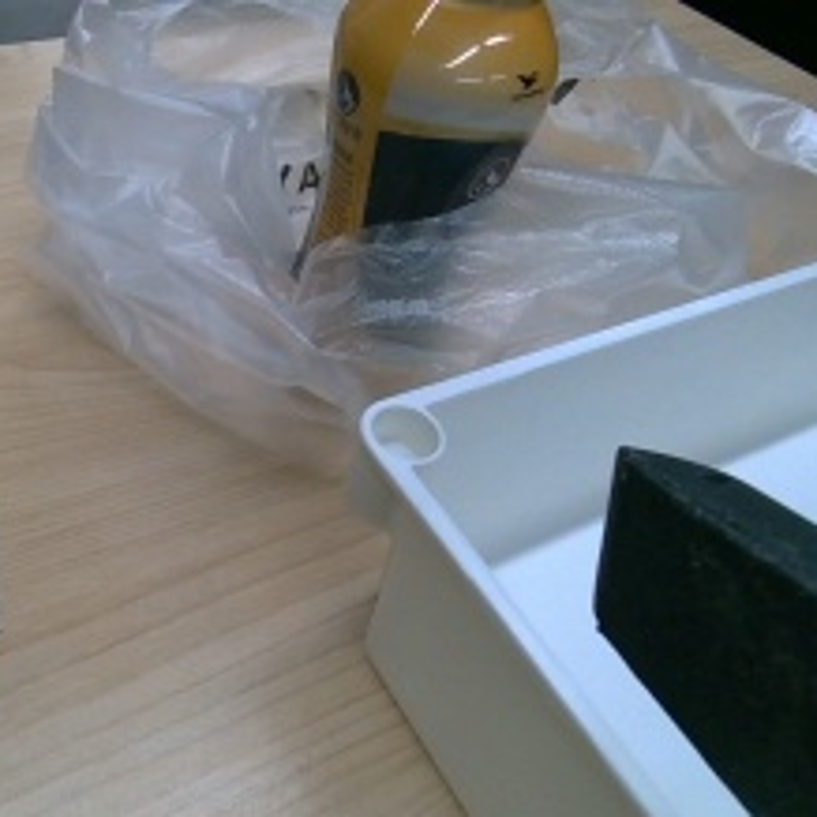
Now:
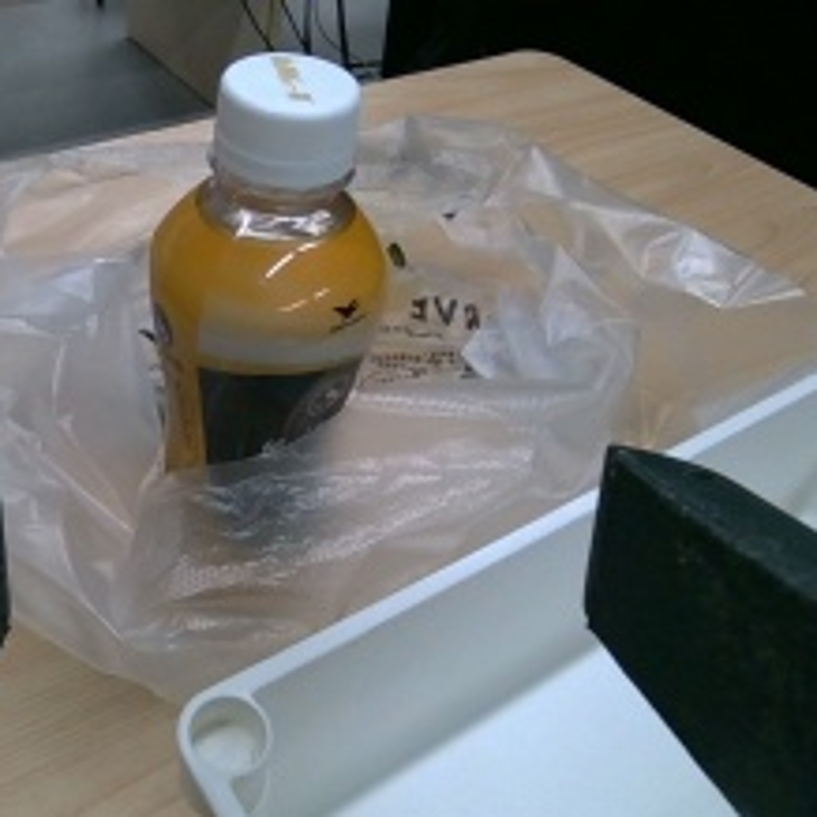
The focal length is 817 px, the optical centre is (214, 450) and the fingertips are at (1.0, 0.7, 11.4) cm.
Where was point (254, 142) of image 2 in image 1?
out of view
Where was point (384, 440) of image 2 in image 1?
[542, 213]
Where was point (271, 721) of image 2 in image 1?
[444, 430]
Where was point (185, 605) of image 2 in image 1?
[362, 331]
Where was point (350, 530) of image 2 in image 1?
[513, 282]
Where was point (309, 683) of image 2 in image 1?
[477, 411]
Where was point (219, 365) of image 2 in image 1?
[400, 129]
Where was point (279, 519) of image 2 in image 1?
[448, 269]
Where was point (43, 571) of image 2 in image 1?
[234, 293]
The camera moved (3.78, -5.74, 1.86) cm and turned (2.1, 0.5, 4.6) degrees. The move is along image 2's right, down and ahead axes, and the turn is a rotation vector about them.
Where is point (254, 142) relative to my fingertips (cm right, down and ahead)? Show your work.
In image 1: out of view, so can't triangulate
Estimated depth ≈ 16.4 cm
Right of the camera = (x - centre x) * depth / focal length = (254 - 214) * 16.4 / 817 = 0.8 cm
Down from the camera = (y - centre y) * depth / focal length = (142 - 450) * 16.4 / 817 = -6.2 cm
Offset = (right, down, depth) - fingertips = (0.8, -6.2, 16.4) - (1.0, 0.7, 11.4) = (-0.2, -6.9, 5.0) cm
If I closed now, would that point be between the fingertips? no
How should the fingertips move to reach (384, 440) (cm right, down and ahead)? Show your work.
In image 1: (542, 213)
Lens distortion: small
Corrected for the turn = (542, 213) rotated by (-2.1, -0.5, -4.6) degrees = (512, 221)
Disparity in y = 221 - 440 = -219 px
Pixels from centre = 221 - 450 = -229 px
Depth = (focal length * move down - pixels from centre * move ahead) / disparity = (817 * (-5.74) - (-229) * 1.86) / (-219) = (-4689.58 - (-425.94)) / (-219) = -4263.64 / (-219) = 19.5 cm
Right of the camera = (x - centre x) * depth / focal length = (384 - 214) * 19.5 / 817 = 4.1 cm
Down from the camera = (y - centre y) * depth / focal length = (440 - 450) * 19.5 / 817 = -0.2 cm
Offset = (right, down, depth) - fingertips = (4.1, -0.2, 19.5) - (1.0, 0.7, 11.4) = (3.1, -0.9, 8.1) cm
If I closed now, would that point be between the fingertips? no
